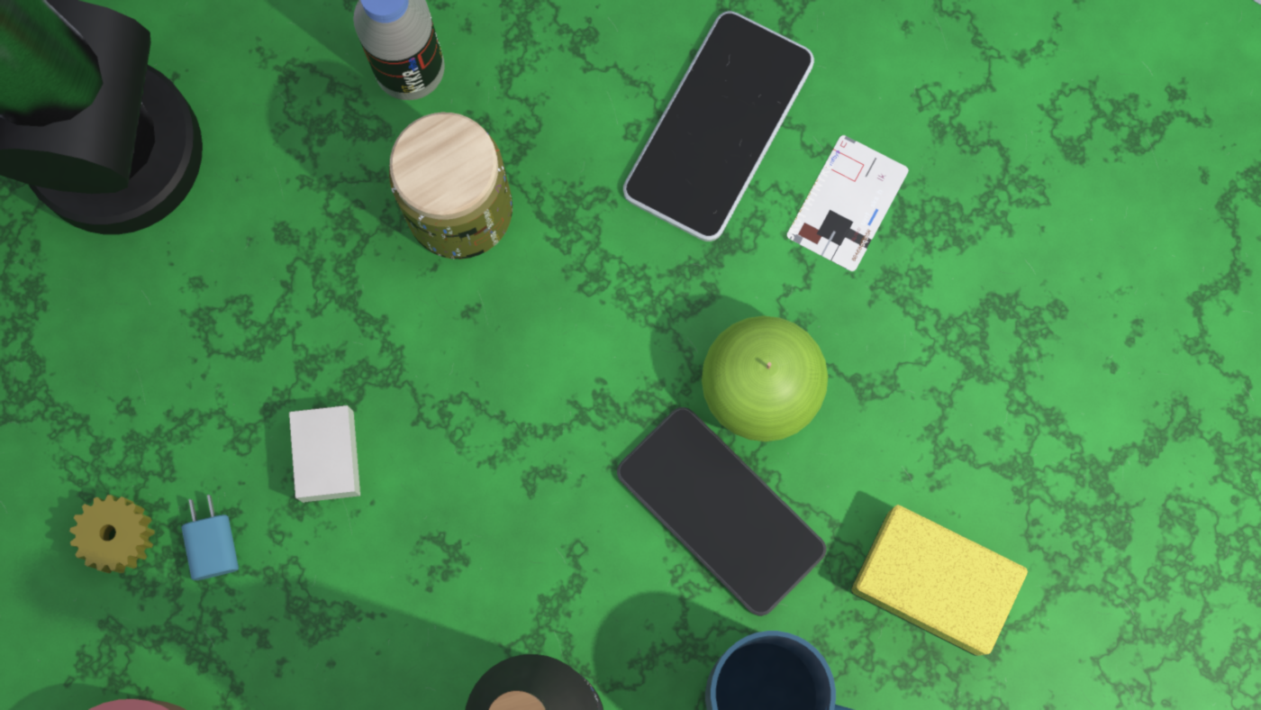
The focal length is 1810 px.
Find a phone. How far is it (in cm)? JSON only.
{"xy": [721, 511], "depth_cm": 122.1}
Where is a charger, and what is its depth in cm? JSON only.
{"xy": [209, 545], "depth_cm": 121.1}
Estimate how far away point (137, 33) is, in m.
1.165
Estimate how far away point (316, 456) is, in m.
1.215
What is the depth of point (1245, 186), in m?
1.273
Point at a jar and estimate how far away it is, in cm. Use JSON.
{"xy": [450, 185], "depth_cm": 116.4}
